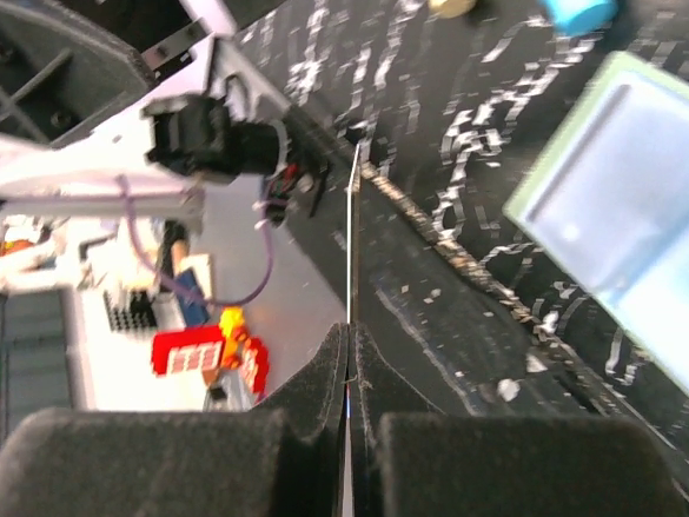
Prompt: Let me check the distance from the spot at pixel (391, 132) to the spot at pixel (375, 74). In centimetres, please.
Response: They're about 5.8cm apart.

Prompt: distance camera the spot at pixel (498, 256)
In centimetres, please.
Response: The depth is 30.5cm.

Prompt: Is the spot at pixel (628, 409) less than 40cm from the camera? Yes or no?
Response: yes

